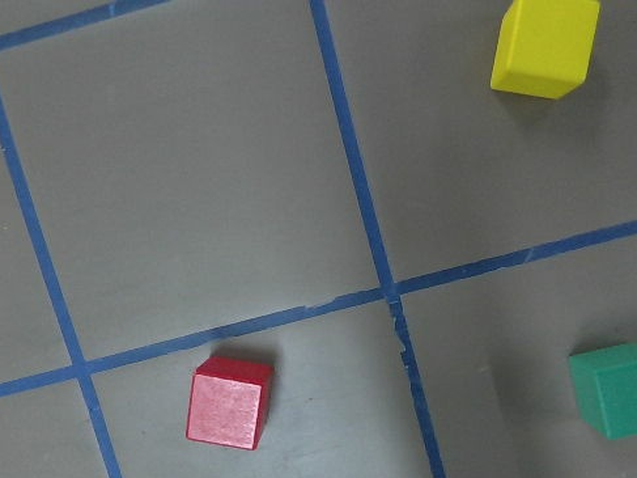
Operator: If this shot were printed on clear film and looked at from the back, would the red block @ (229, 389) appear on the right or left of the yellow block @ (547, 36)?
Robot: right
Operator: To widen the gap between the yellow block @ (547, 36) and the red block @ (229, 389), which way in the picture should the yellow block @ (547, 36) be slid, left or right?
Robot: right
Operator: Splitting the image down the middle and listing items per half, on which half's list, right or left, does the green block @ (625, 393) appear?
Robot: right
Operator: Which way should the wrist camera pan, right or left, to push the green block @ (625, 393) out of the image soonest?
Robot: left
